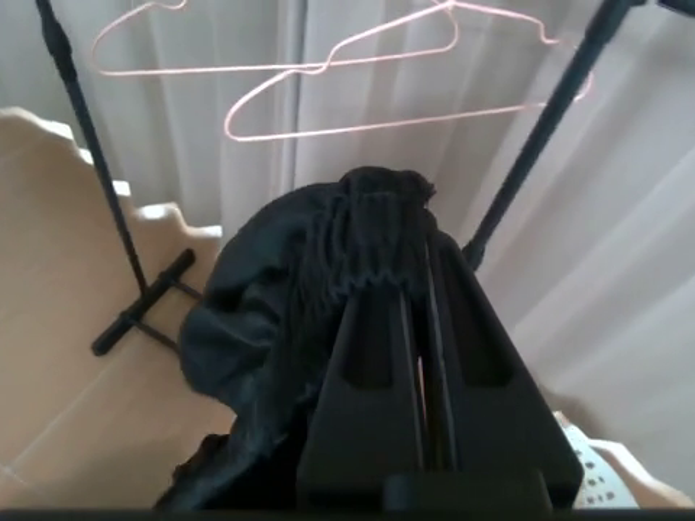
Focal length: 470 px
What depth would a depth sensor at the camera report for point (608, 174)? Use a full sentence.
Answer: Point (608, 174) appears at a camera distance of 29 inches.
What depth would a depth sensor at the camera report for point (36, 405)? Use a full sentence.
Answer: Point (36, 405) appears at a camera distance of 49 inches.
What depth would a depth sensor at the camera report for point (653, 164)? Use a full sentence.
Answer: Point (653, 164) appears at a camera distance of 27 inches.
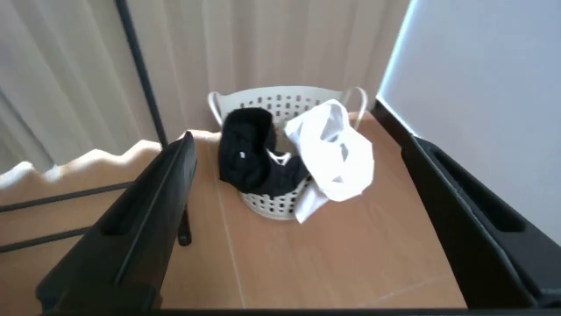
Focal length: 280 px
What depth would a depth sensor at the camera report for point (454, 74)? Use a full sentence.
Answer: Point (454, 74) appears at a camera distance of 39 inches.
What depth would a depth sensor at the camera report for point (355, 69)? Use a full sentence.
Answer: Point (355, 69) appears at a camera distance of 50 inches.
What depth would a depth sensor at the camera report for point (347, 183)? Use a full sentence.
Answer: Point (347, 183) appears at a camera distance of 29 inches.
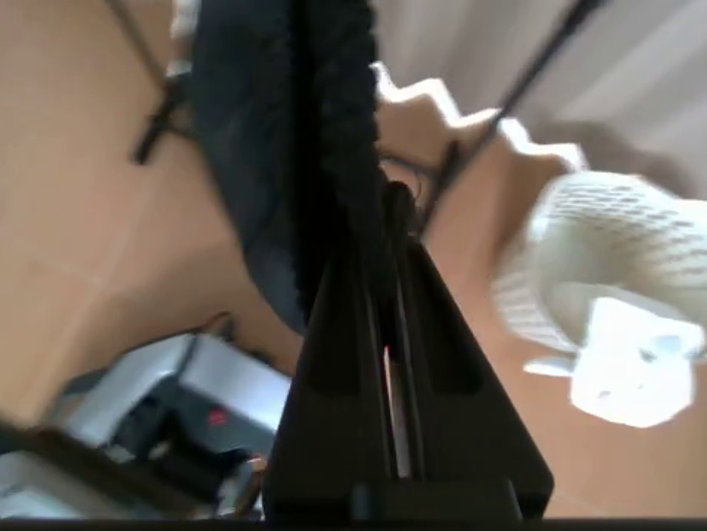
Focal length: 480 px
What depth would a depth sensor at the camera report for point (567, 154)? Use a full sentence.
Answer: Point (567, 154) appears at a camera distance of 52 inches.
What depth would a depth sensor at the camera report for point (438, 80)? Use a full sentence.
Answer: Point (438, 80) appears at a camera distance of 51 inches.
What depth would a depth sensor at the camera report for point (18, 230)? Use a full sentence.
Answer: Point (18, 230) appears at a camera distance of 48 inches.
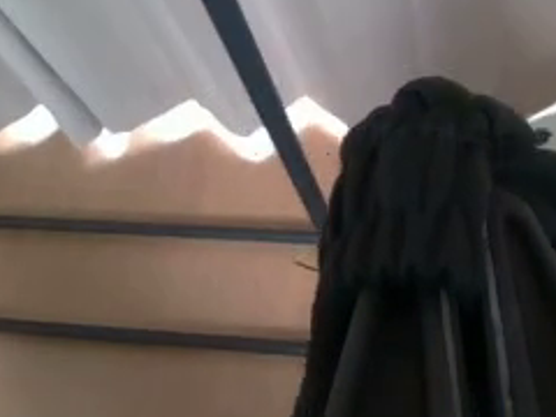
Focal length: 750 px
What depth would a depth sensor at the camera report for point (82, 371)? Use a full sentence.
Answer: Point (82, 371) appears at a camera distance of 44 inches.
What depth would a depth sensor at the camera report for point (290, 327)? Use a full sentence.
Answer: Point (290, 327) appears at a camera distance of 41 inches.
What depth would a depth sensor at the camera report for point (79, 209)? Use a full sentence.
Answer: Point (79, 209) appears at a camera distance of 49 inches.
